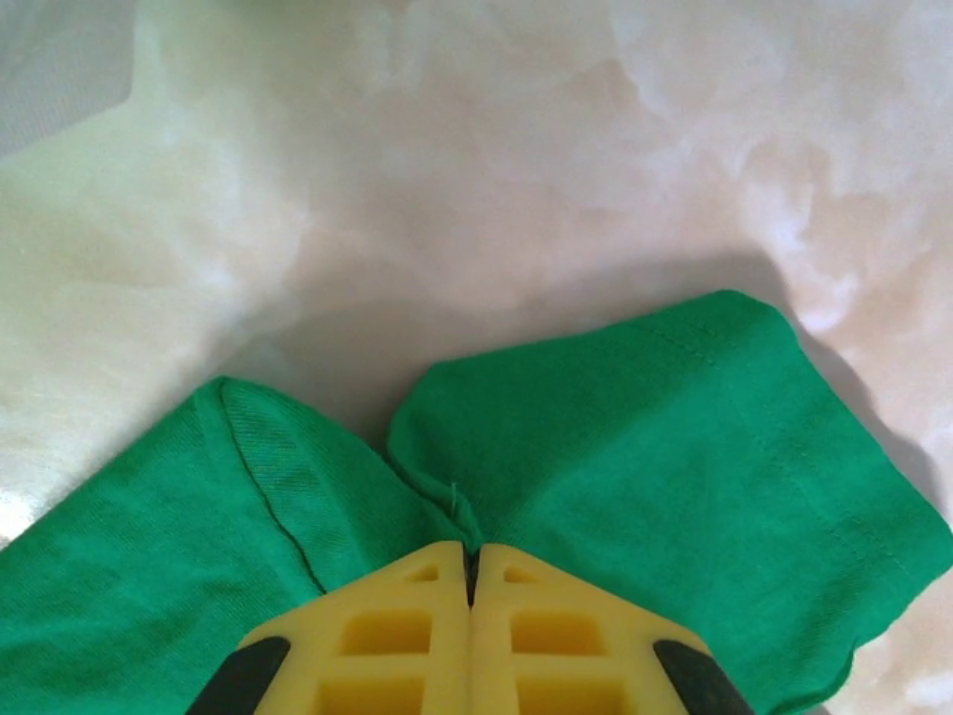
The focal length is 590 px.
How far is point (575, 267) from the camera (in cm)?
13.2
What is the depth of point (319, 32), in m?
0.111
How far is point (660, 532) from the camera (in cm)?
14.6
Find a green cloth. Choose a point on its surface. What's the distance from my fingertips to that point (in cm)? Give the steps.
Where the fingertips would meet: pixel (471, 576), depth ≈ 9.4 cm
Green cloth: pixel (670, 455), depth ≈ 14.0 cm
Ahead = object depth - fingertip depth = 14.0 - 9.4 = 4.6 cm
Right of the fingertips ≈ 4.8 cm
Down from the fingertips ≈ -1.2 cm
Total distance = sqrt(ahead^2 + right^2 + down^2) = sqrt(4.6^2 + 4.8^2 + (-1.2)^2) = 6.8 cm
